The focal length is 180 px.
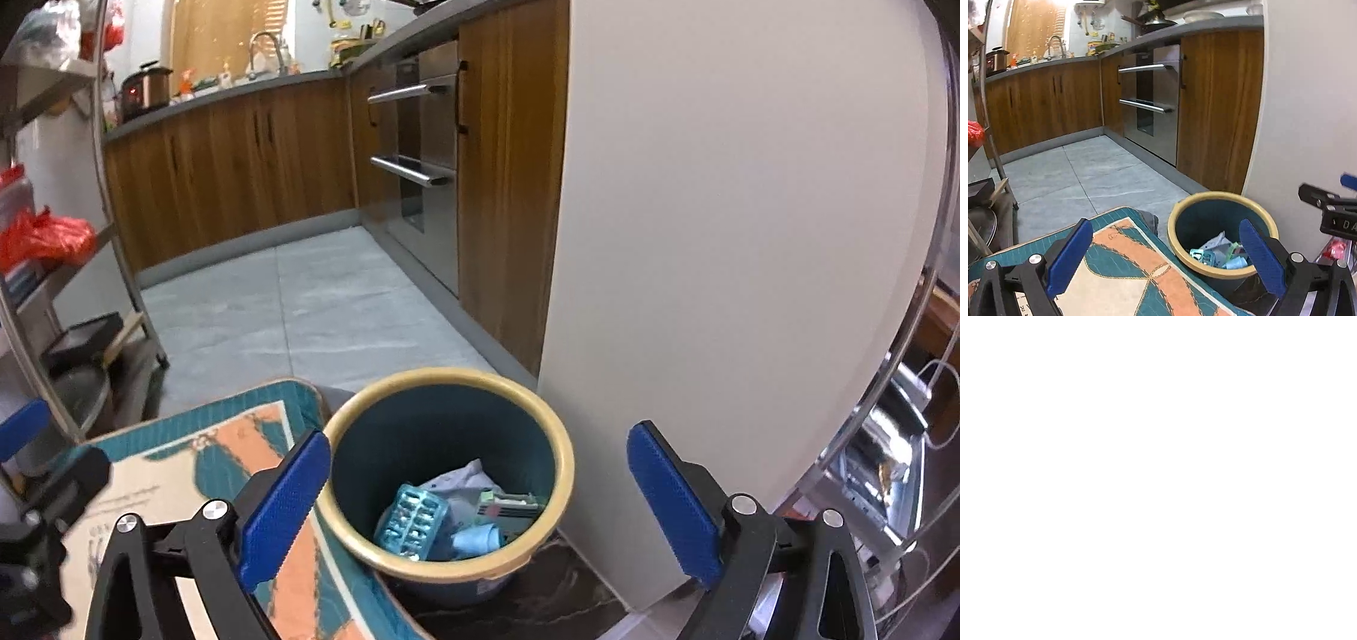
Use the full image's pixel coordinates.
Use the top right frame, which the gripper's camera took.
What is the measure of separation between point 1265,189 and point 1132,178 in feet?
2.482

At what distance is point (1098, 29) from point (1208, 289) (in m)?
2.458

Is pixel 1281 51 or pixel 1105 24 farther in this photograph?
pixel 1105 24

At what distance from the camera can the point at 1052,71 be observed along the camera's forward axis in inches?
47.91

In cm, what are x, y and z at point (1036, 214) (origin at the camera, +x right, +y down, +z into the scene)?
(-63.2, 26.7, 71.7)

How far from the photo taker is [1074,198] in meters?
0.856

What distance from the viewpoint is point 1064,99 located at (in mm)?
1384

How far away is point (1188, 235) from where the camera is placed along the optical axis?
47.2 cm

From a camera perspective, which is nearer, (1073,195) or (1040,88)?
(1073,195)

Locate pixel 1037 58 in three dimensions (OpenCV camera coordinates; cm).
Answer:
(-135.2, -112.2, 143.4)

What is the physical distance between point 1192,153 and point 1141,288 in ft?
2.040

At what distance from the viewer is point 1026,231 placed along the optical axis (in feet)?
1.980

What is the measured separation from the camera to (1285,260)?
0.061 meters

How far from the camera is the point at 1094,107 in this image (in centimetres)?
159.1

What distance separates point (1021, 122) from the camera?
119.7 cm

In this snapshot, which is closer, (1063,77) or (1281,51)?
(1281,51)

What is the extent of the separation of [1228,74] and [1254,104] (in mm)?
142
